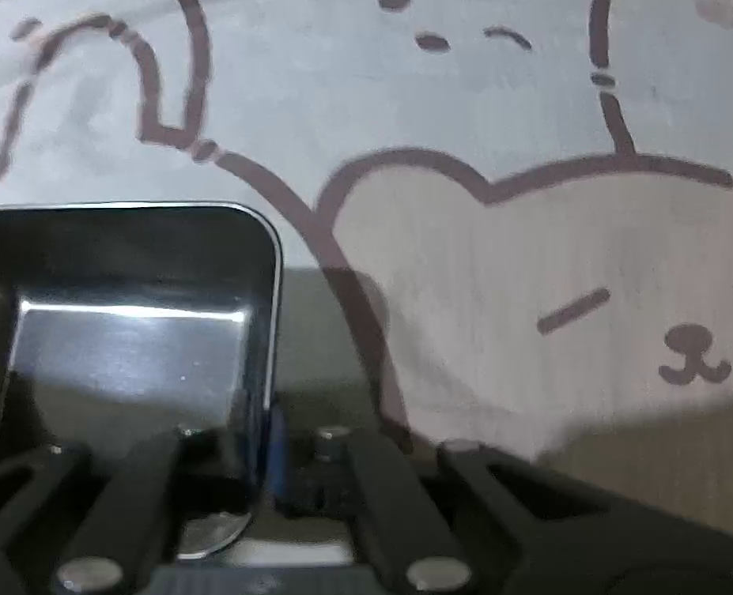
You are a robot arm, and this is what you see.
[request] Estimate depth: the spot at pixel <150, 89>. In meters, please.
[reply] Looks like 0.301 meters.
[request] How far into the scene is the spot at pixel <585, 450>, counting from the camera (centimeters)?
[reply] 21.1 centimeters or so.
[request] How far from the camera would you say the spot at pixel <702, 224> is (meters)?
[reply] It's roughly 0.251 meters from the lens.
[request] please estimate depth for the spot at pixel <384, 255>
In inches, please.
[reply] I'd estimate 9.8 inches.
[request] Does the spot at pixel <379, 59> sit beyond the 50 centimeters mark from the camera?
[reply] nope
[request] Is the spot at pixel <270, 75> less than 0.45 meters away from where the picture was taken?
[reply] yep
